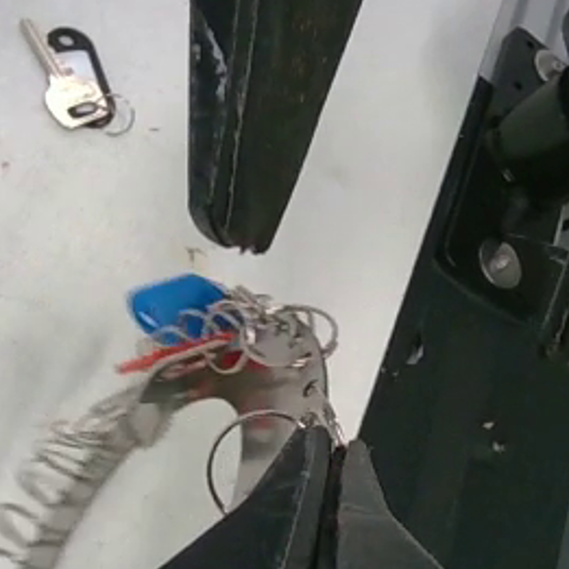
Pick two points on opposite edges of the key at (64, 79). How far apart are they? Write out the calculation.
Actual span: about 4.5 cm
Edge pixels: (40, 31), (86, 123)
Span in pixels = sqrt((86 - 40)^2 + (123 - 31)^2) = 103 px
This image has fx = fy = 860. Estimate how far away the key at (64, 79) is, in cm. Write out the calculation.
Distance = focal length * actual span / span in pixels = 860 * 4.5 / 103 = 37.6 cm
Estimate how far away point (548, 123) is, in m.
0.459
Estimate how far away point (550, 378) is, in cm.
48.1
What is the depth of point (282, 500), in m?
0.109
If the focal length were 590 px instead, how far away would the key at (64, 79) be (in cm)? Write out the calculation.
Distance = focal length * actual span / span in pixels = 590 * 4.5 / 103 = 25.8 cm
